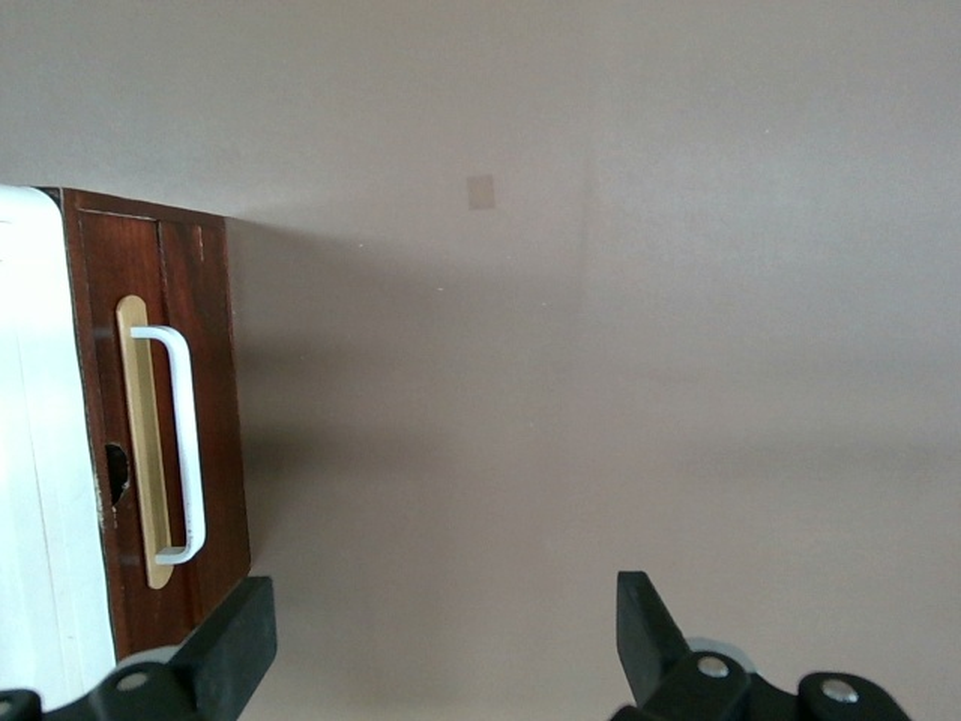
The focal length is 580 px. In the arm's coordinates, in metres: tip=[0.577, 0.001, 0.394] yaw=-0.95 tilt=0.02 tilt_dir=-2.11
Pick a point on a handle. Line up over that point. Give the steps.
Handle: pixel (188, 442)
Going straight down, the gripper lands at: (466, 349)
Gap right in the picture ≈ -0.195 m
Gap up in the picture ≈ -0.042 m
Picture right, in the arm's axes = (cos(yaw), sin(yaw)) = (cos(-0.95), sin(-0.95)) = (0.582, -0.813)
Picture up, in the arm's axes = (-sin(yaw), cos(yaw)) = (0.813, 0.582)
Move = gap right * picture right + gap up * picture up = -0.195 * (0.582, -0.813) + (-0.042) * (0.813, 0.582) = (-0.148, 0.134) m
Target = tip + move = (0.577, 0.001) + (-0.148, 0.134) = (0.429, 0.135) m
Length of the move = sqrt((-0.148)^2 + 0.134^2) = 0.200 m
Lined up already (within 0.02 m)? 0.200 >= 0.02, so no
